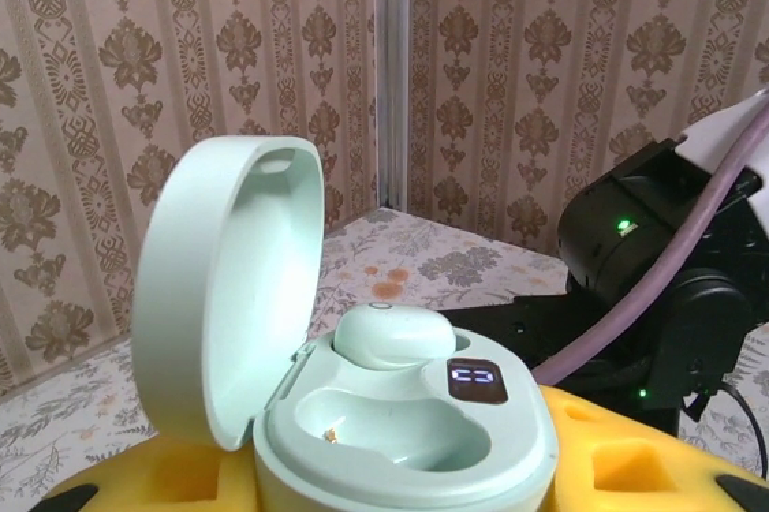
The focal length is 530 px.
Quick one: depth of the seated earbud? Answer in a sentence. The estimated depth of the seated earbud from the camera is 8.6cm.
